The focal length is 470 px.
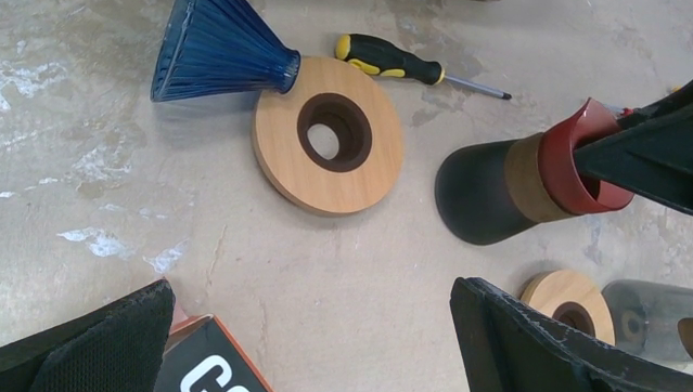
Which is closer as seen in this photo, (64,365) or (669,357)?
(64,365)

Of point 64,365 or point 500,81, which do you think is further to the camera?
point 500,81

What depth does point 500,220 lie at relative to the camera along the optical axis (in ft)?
1.22

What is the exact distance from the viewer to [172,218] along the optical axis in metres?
0.31

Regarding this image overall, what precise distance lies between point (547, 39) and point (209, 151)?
0.41 metres

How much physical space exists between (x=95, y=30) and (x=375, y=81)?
215 millimetres

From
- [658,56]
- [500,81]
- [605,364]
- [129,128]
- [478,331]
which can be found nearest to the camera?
[605,364]

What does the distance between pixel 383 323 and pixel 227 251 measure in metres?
0.13

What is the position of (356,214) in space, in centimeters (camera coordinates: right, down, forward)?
(0.8, 1.5, 37.0)

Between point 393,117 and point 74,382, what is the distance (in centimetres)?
31.7

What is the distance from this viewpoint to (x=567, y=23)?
1.826 feet

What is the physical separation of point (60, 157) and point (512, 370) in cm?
28.6

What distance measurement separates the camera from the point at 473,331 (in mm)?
128

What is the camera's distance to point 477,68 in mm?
469

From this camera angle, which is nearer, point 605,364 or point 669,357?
point 605,364

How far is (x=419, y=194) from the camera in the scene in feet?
1.32

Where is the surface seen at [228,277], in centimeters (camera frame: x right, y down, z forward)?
(-8.0, 5.6, 31.4)

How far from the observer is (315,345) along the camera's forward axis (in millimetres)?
332

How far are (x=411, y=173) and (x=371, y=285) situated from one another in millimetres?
105

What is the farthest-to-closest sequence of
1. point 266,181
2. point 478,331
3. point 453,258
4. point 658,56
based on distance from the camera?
point 658,56, point 453,258, point 266,181, point 478,331

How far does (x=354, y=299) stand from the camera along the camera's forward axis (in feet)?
1.16

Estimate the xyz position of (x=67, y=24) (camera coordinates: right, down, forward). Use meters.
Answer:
(-0.180, -0.111, 0.301)

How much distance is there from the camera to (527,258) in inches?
17.62
